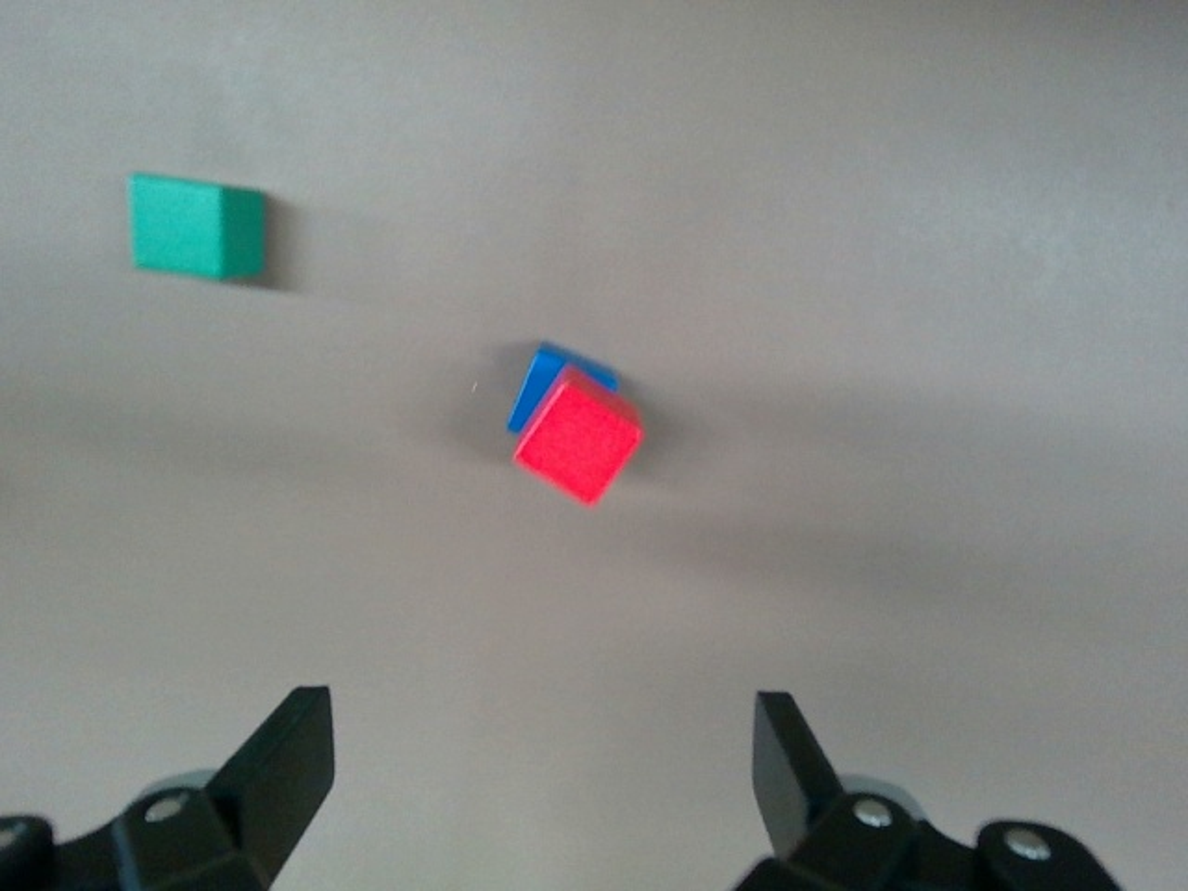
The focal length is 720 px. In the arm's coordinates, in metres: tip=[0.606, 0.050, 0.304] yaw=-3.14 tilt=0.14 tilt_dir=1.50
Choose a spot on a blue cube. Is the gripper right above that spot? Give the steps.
Blue cube: pixel (550, 357)
Spot straight below the gripper: (575, 483)
Gap right in the image ≈ -0.016 m
Gap up in the image ≈ 0.046 m
Image right, in the arm's axes = (cos(yaw), sin(yaw)) = (cos(-3.14), sin(-3.14)) = (-1.000, -0.002)
Image up, in the arm's axes = (-sin(yaw), cos(yaw)) = (0.002, -1.000)
Move = gap right × image right + gap up × image up = -0.016 × (-1.000, -0.002) + 0.046 × (0.002, -1.000) = (0.016, -0.046) m
Target = tip + move = (0.606, 0.050) + (0.016, -0.046) = (0.622, 0.004) m
Distance to move = √(0.016² + (-0.046)²) = 0.049 m
Lined up (within 0.02 m)? 0.049 ≥ 0.02, so no
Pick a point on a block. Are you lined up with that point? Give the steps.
Block: pixel (195, 227)
Spot straight below the gripper: (575, 483)
Gap right in the image ≈ -0.199 m
Gap up in the image ≈ 0.117 m
Image right, in the arm's axes = (cos(yaw), sin(yaw)) = (cos(-3.14), sin(-3.14)) = (-1.000, -0.002)
Image up, in the arm's axes = (-sin(yaw), cos(yaw)) = (0.002, -1.000)
Move = gap right × image right + gap up × image up = -0.199 × (-1.000, -0.002) + 0.117 × (0.002, -1.000) = (0.199, -0.117) m
Target = tip + move = (0.606, 0.050) + (0.199, -0.117) = (0.805, -0.067) m
Distance to move = √(0.199² + (-0.117)²) = 0.231 m
Lined up (within 0.02 m)? 0.231 ≥ 0.02, so no
